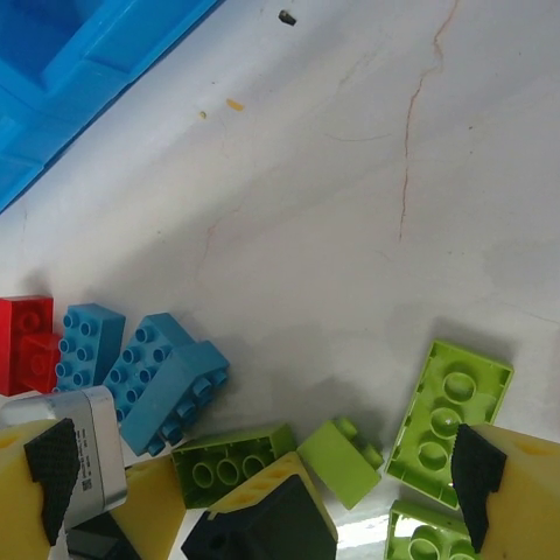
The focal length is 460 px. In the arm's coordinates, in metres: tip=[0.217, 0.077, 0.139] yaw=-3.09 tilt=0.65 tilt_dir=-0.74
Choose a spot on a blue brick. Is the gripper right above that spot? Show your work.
Blue brick: pixel (184, 385)
Spot straight below the gripper: (399, 349)
Error right in the image ~ -0.100 m
Error up in the image ~ -0.023 m
Image right, in the arm's axes = (cos(yaw), sin(yaw)) = (cos(-3.09), sin(-3.09)) = (-0.999, -0.052)
Image up, in the arm's axes = (-sin(yaw), cos(yaw)) = (0.052, -0.999)
Move = error right * image right + error up * image up = -0.100 * (-0.999, -0.052) + (-0.023) * (0.052, -0.999) = (0.099, 0.028) m
New position = tip + move = (0.217, 0.077) + (0.099, 0.028) = (0.316, 0.105) m
Distance to move = sqrt(0.099**2 + 0.028**2) = 0.103 m
Lined up (within 0.02 m)? 0.103 >= 0.02, so no
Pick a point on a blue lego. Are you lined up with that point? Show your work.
Blue lego: pixel (159, 333)
Spot straight below the gripper: (399, 349)
Error right in the image ~ -0.124 m
Error up in the image ~ 0.001 m
Image right, in the arm's axes = (cos(yaw), sin(yaw)) = (cos(-3.09), sin(-3.09)) = (-0.999, -0.052)
Image up, in the arm's axes = (-sin(yaw), cos(yaw)) = (0.052, -0.999)
Move = error right * image right + error up * image up = -0.124 * (-0.999, -0.052) + 0.001 * (0.052, -0.999) = (0.124, 0.005) m
New position = tip + move = (0.217, 0.077) + (0.124, 0.005) = (0.341, 0.082) m
Distance to move = sqrt(0.124**2 + 0.005**2) = 0.124 m
Lined up (within 0.02 m)? 0.124 >= 0.02, so no
